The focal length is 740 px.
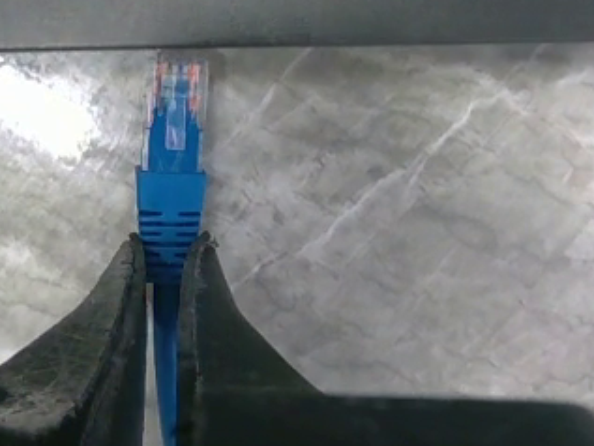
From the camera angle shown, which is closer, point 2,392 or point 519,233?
point 2,392

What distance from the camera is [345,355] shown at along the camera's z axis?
0.538 ft

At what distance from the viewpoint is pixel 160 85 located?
132 mm

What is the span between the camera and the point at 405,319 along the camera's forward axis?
0.16m

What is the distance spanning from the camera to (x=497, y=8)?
0.403 feet

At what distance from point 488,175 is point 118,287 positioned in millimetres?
80

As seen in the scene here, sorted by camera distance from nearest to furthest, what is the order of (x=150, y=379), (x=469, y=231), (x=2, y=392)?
(x=2, y=392) → (x=150, y=379) → (x=469, y=231)

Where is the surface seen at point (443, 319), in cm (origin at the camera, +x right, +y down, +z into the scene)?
(3.0, 2.0, 16.3)

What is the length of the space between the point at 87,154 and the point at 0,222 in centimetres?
2.4

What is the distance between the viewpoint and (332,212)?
6.08 inches

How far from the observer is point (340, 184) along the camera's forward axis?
0.502ft

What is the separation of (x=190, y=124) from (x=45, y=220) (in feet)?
0.13

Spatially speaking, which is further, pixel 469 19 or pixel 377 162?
pixel 377 162

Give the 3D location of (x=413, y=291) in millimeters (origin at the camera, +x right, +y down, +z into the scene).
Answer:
(24, 14, 161)

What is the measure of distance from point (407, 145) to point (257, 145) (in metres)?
0.03

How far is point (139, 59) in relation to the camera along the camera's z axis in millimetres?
142

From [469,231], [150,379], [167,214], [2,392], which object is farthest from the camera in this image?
[469,231]

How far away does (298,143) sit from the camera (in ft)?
0.49

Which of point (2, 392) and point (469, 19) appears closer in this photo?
point (2, 392)

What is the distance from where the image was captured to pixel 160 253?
138 millimetres

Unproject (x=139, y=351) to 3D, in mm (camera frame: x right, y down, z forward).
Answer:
(-20, 16, 92)

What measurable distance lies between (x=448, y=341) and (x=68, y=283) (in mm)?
82

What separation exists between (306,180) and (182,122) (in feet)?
0.10
